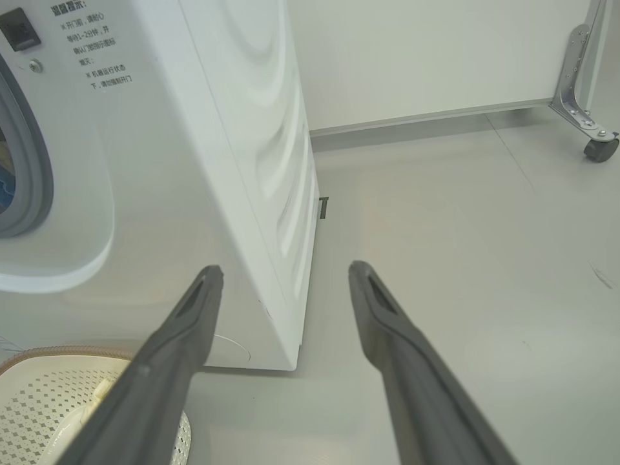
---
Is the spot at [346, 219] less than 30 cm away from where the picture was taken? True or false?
False.
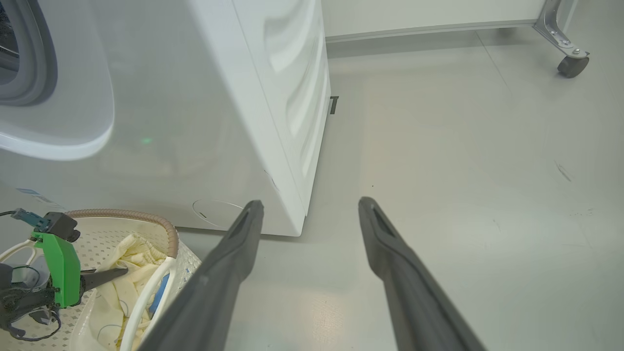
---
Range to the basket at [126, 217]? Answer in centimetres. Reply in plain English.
Maybe 35.5 cm.
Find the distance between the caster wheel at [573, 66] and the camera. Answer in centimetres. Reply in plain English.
I'd say 55.6 cm.
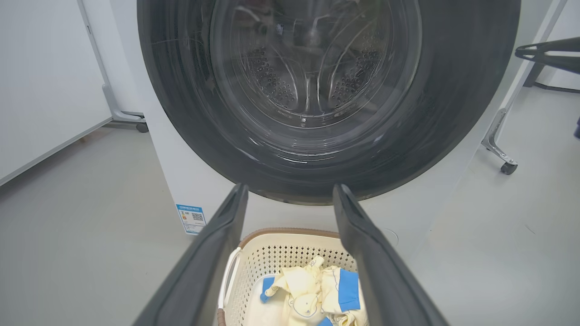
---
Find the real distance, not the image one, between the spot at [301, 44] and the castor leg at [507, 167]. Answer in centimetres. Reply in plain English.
About 109.9 cm apart.
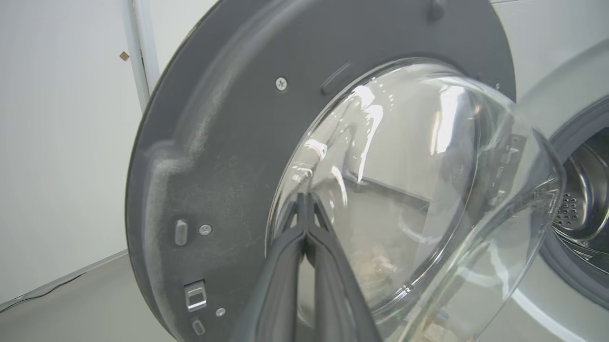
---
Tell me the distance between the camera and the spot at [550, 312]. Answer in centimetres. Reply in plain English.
Depth: 34.9 cm.
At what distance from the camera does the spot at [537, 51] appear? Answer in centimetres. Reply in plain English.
Depth: 28.6 cm.
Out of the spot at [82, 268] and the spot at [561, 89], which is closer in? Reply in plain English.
It's the spot at [561, 89].
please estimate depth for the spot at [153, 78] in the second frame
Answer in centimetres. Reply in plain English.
About 18.7 cm.
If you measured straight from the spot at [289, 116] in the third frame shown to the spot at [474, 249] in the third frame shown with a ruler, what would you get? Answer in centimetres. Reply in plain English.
My estimate is 65.0 cm.
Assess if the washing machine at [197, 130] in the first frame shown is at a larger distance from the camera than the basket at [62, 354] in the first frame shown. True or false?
False.
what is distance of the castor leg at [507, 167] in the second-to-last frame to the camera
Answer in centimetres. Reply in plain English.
It's 91.9 cm away.
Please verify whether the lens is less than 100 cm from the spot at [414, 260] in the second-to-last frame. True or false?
True.
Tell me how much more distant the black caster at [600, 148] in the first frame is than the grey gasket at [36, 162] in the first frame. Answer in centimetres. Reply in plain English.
It's 44.4 cm deeper.
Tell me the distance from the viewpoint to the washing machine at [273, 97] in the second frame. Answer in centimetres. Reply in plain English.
It's roughly 27.0 cm from the lens.
